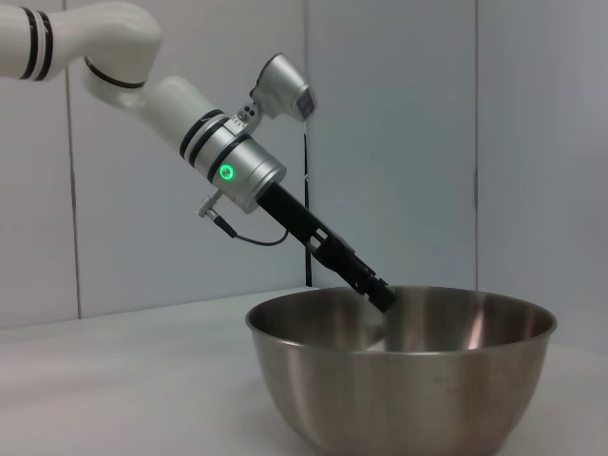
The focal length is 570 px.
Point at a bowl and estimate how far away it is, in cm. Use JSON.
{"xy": [408, 381], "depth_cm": 32.6}
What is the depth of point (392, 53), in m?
0.838
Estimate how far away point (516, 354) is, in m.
0.335
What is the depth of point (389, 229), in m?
0.874
